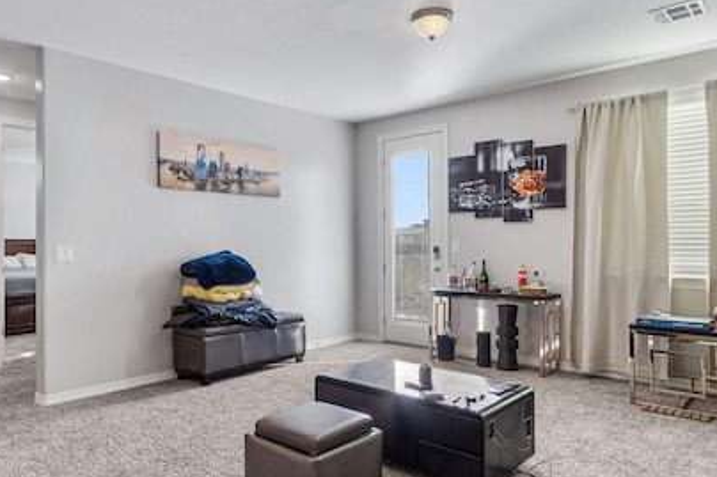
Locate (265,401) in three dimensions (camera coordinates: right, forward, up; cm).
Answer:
(-72, 398, -126)

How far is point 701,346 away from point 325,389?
10.3 feet

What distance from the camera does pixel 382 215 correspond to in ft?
21.1

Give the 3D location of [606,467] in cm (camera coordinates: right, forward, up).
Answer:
(134, 283, -124)

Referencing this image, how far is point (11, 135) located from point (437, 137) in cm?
592

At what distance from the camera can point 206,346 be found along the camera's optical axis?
4.41 meters

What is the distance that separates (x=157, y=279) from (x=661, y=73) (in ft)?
15.5

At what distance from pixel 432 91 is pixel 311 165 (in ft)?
5.53

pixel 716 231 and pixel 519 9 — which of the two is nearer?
pixel 519 9

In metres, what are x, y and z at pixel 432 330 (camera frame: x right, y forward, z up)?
(0.79, 5.61, -1.00)

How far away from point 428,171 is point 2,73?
169 inches

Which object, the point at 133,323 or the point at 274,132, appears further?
the point at 274,132

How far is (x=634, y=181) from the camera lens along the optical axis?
14.7 feet

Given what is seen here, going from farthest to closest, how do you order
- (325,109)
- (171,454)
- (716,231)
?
(325,109) → (716,231) → (171,454)

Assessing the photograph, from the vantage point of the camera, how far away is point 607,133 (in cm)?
463

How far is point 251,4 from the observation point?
3.33m

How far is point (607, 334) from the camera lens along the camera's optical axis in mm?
4649

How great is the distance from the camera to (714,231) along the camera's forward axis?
13.4 ft

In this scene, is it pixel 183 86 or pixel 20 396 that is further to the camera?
pixel 183 86

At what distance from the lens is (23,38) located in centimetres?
378

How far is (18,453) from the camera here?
2998 millimetres

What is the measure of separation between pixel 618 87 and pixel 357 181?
315 cm

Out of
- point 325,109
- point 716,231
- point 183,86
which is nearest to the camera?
point 716,231
